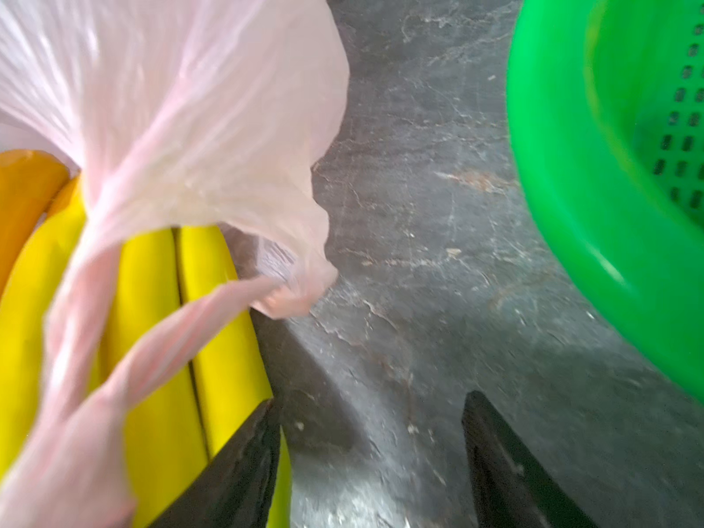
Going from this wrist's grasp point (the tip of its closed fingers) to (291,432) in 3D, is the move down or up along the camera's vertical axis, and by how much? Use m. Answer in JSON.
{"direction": "down", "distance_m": 0.033}

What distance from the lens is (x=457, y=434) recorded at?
125mm

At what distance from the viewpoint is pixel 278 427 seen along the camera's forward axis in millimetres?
103

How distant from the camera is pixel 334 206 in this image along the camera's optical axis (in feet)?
0.628

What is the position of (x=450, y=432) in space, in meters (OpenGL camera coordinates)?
(0.042, -0.067, -0.126)

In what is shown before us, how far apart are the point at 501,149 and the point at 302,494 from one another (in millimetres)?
192

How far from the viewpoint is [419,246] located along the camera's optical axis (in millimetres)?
158

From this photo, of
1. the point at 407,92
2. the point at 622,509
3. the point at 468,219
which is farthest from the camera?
the point at 407,92

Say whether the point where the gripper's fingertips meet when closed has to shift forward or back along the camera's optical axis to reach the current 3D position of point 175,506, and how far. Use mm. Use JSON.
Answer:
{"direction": "back", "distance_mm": 33}

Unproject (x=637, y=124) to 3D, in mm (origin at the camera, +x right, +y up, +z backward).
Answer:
(130, 59, -126)

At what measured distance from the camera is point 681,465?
95 millimetres

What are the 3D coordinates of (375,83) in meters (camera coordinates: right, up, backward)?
(0.017, 0.122, -0.210)

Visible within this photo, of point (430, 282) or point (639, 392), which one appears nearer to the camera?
point (639, 392)

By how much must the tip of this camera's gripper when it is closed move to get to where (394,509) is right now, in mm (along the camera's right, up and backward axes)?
(12, -48, -30)

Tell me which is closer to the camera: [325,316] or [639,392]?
[639,392]

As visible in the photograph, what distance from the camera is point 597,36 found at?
0.057 metres

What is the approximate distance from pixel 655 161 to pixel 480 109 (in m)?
0.085

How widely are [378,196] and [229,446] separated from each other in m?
0.138

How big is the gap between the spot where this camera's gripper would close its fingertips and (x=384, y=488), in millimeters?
56

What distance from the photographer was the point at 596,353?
0.112 metres

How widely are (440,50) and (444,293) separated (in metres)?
0.157

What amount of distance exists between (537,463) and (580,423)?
0.206 feet

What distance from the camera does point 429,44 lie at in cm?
20.0

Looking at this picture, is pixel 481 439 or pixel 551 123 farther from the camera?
pixel 481 439

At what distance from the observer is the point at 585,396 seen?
0.362ft

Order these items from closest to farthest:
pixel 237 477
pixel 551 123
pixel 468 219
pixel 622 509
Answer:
pixel 551 123
pixel 237 477
pixel 622 509
pixel 468 219

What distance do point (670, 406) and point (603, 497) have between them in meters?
0.038
